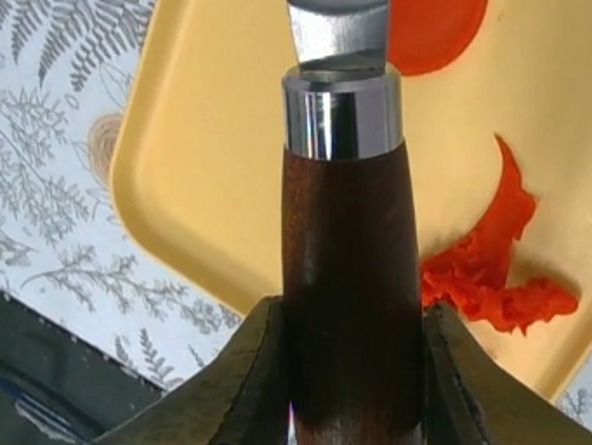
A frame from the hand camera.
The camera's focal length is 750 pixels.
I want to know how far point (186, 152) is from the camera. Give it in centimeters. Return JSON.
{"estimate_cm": 34.8}
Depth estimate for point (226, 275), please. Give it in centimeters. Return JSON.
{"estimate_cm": 35.6}
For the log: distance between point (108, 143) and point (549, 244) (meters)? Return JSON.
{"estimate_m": 0.213}
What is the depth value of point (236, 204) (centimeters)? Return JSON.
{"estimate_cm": 34.3}
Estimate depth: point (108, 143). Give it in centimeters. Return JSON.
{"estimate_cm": 37.1}
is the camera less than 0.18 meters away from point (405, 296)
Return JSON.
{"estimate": true}
